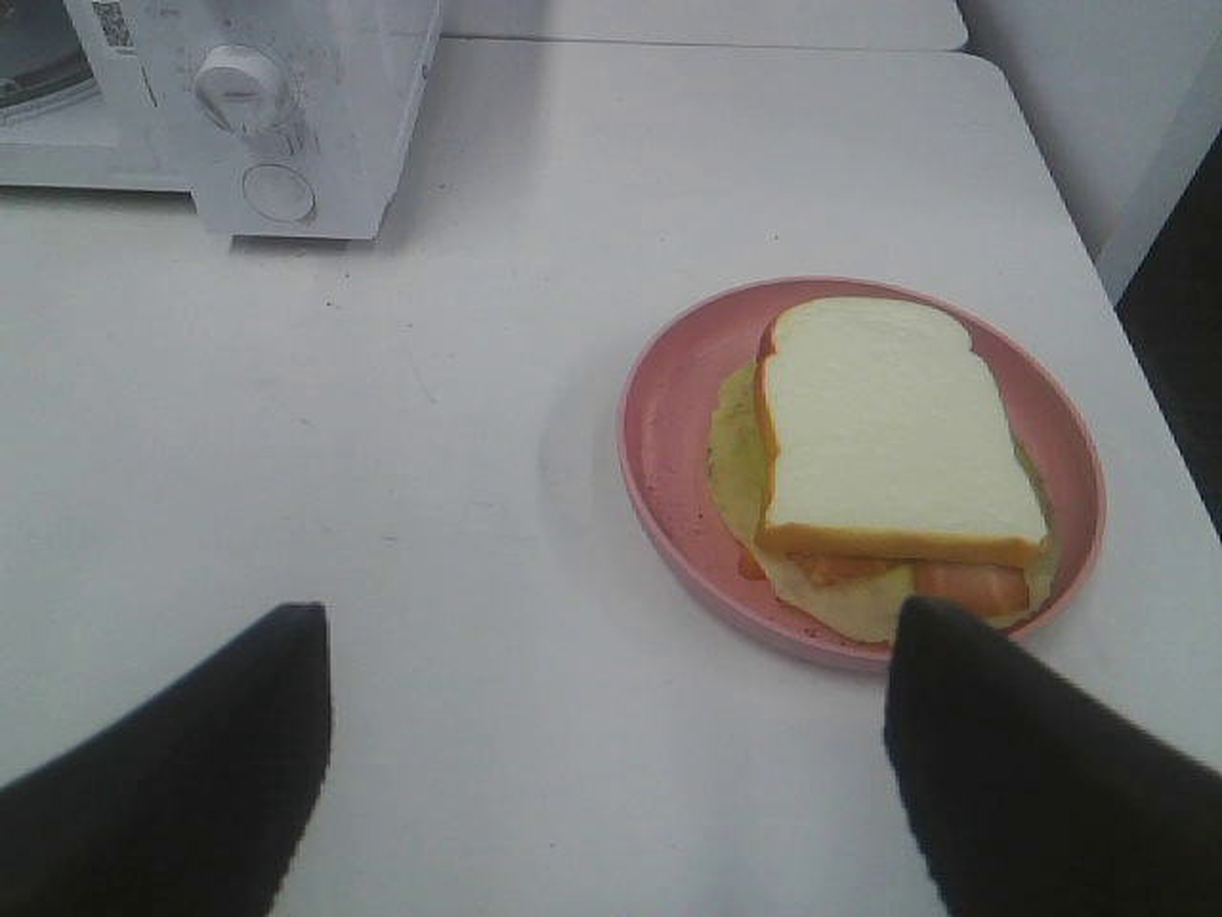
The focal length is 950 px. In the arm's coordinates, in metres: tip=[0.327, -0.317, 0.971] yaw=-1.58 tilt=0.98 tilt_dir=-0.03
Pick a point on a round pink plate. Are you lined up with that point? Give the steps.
Round pink plate: at (663, 411)
Going straight down, the gripper lands: below the image
Gap right in the image ≈ 0.039 m
Gap up in the image ≈ 0.216 m
Image right, in the arm's axes = (cos(yaw), sin(yaw)) = (cos(-1.58), sin(-1.58)) = (-0.009, -1.000)
Image up, in the arm's axes = (-sin(yaw), cos(yaw)) = (1.000, -0.009)
Move = gap right · image right + gap up · image up = 0.039 · (-0.009, -1.000) + 0.216 · (1.000, -0.009) = (0.216, -0.041) m
Target = tip + move = (0.327, -0.317) + (0.216, -0.041) = (0.543, -0.358) m
Length of the move = √(0.216² + (-0.041)²) = 0.220 m
Lined up (within 0.02 m)? 0.220 ≥ 0.02, so no
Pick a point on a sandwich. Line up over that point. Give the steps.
Sandwich: at (881, 423)
Going straight down, the gripper lands: below the image
Gap right in the image ≈ 0.123 m
Gap up in the image ≈ 0.181 m
Image right, in the arm's axes = (cos(yaw), sin(yaw)) = (cos(-1.58), sin(-1.58)) = (-0.009, -1.000)
Image up, in the arm's axes = (-sin(yaw), cos(yaw)) = (1.000, -0.009)
Move = gap right · image right + gap up · image up = 0.123 · (-0.009, -1.000) + 0.181 · (1.000, -0.009) = (0.180, -0.125) m
Target = tip + move = (0.327, -0.317) + (0.180, -0.125) = (0.507, -0.442) m
Length of the move = √(0.180² + (-0.125)²) = 0.219 m
Lined up before moving (within 0.02 m)? 0.219 ≥ 0.02, so no
